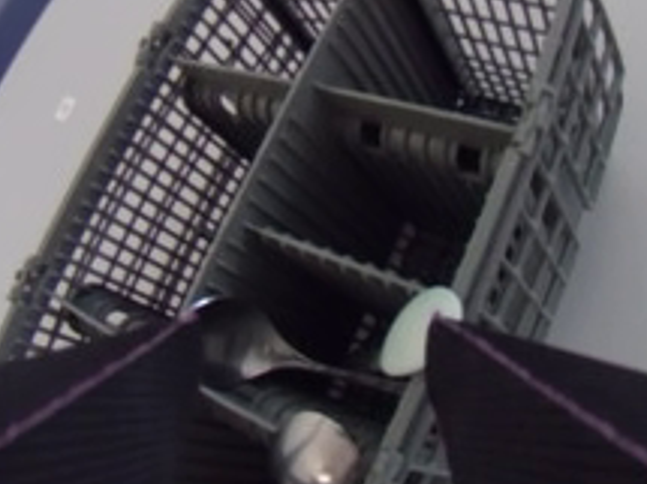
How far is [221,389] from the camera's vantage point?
194 millimetres

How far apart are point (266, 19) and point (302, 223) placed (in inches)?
4.25

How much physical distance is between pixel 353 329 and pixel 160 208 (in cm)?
9.1

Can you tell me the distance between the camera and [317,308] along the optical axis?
24.5 cm

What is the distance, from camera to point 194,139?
10.76 inches

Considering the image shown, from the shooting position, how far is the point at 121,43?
0.448m

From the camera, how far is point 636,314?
250mm

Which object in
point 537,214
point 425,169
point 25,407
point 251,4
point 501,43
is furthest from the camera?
point 251,4

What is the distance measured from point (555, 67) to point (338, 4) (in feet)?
0.244

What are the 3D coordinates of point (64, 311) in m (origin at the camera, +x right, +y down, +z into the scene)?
(-0.093, 0.026, 0.233)

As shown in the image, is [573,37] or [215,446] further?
[215,446]

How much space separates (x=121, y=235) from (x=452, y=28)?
0.153 m

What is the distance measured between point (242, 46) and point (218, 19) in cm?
1.9

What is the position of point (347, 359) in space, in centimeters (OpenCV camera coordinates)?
(1.0, 4.8, 27.5)

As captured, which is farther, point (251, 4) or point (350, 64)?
point (251, 4)

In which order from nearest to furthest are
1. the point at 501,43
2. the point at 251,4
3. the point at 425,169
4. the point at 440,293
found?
the point at 440,293
the point at 425,169
the point at 501,43
the point at 251,4

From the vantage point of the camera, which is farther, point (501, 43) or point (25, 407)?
point (501, 43)

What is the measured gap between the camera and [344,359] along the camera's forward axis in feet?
0.898

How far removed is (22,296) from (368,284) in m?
0.124

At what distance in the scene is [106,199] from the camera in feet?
0.807

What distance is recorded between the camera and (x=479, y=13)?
0.757ft

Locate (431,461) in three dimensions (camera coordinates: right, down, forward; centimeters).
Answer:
(2.9, 5.9, 17.3)

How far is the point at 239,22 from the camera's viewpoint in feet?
0.897
